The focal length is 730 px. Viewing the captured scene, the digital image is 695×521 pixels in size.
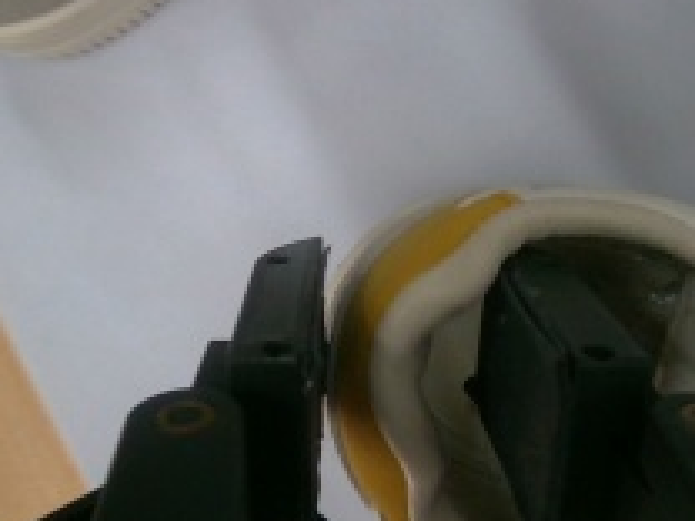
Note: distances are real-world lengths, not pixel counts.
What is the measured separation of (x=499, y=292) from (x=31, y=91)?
0.393 feet

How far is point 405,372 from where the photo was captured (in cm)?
9.3

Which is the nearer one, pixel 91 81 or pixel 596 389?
pixel 596 389

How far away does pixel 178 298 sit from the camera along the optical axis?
0.516 feet

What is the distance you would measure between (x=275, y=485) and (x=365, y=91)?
0.314 ft

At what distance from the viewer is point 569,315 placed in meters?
0.085

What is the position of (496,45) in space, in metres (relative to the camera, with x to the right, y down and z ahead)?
(0.030, -0.043, 0.148)

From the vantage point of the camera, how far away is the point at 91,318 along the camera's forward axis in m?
0.160

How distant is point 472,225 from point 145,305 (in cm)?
8.7

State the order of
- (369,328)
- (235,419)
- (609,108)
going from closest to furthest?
(235,419)
(369,328)
(609,108)

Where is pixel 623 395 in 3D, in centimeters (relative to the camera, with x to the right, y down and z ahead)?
(2.8, 1.4, 7.5)

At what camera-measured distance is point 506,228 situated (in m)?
0.097

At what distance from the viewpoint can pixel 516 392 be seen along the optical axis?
0.289ft

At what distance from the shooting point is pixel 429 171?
0.491ft

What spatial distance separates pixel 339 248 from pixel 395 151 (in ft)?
0.076

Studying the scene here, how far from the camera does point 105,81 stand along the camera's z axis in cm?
15.9

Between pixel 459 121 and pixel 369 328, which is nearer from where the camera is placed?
pixel 369 328

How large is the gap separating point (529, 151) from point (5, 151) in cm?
11.5

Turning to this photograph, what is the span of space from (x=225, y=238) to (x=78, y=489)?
3.05 inches

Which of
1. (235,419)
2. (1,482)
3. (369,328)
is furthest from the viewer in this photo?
(1,482)

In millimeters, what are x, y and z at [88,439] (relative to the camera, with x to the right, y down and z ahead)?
(-58, 40, 161)

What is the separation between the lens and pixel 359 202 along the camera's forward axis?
0.152 metres

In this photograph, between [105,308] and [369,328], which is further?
[105,308]
